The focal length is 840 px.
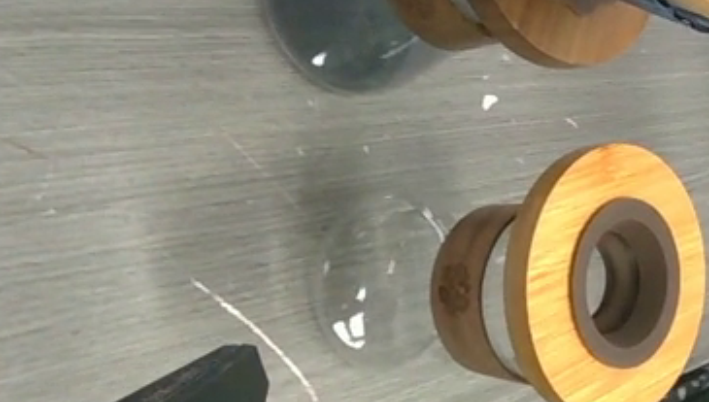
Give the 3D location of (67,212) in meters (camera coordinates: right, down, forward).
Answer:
(-0.103, 0.005, 0.333)

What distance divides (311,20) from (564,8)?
0.450 ft

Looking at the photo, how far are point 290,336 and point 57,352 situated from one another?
95 mm

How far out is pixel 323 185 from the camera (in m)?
0.39

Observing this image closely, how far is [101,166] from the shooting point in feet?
1.12

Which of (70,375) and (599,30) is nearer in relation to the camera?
(599,30)

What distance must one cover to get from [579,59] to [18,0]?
19.8cm

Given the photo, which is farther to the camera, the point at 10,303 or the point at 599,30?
the point at 10,303

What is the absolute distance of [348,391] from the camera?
0.40 metres

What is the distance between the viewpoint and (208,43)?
1.196ft

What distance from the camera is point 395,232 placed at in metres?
0.41

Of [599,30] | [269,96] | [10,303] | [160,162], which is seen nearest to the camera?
[599,30]

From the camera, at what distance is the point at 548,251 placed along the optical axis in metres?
0.27

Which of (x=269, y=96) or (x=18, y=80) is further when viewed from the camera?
(x=269, y=96)

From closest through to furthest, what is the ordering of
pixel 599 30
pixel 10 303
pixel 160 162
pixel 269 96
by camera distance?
pixel 599 30
pixel 10 303
pixel 160 162
pixel 269 96

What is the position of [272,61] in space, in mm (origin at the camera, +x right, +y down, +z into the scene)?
(-33, -59, 380)

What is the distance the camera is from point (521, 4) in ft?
0.87

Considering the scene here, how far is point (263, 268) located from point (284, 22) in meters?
0.11

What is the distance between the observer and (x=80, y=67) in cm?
33.8

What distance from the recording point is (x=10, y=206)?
32.3 cm

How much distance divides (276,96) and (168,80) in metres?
0.05

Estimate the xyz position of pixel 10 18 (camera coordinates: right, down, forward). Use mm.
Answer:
(-117, -63, 326)

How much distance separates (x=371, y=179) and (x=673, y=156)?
24.1 centimetres
